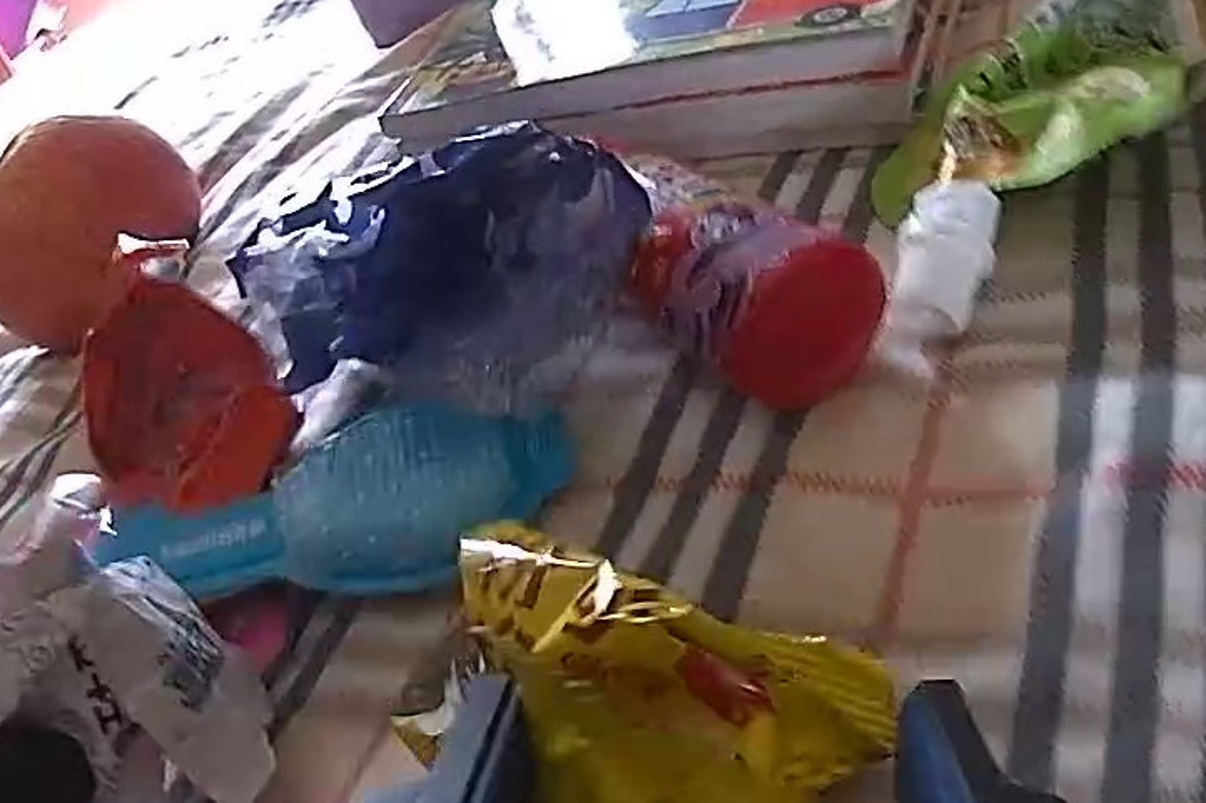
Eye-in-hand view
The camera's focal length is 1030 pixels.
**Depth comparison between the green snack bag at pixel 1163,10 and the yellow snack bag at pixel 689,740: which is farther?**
The green snack bag

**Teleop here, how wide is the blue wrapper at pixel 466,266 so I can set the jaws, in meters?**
Around 0.051 m

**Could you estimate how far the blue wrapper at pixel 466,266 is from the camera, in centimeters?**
Around 17.9 cm

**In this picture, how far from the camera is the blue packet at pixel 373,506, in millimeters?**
Around 186 mm

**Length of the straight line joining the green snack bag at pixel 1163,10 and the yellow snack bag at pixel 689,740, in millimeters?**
Around 196 mm

